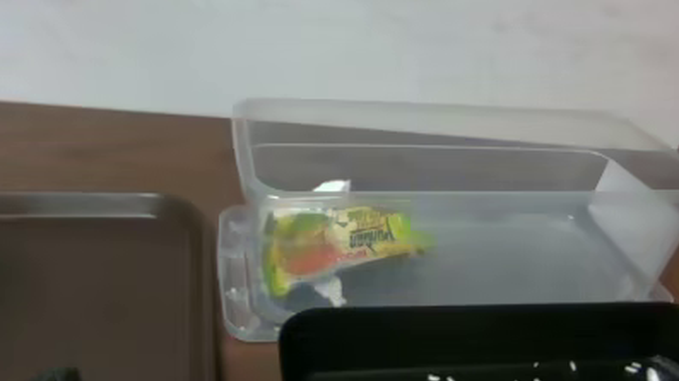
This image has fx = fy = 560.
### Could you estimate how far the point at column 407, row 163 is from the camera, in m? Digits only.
0.440

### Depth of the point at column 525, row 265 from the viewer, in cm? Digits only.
36.8

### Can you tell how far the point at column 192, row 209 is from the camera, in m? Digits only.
0.422

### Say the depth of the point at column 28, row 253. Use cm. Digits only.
36.8

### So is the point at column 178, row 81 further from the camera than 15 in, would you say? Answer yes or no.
yes

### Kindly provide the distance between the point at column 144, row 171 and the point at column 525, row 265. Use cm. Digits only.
32.5

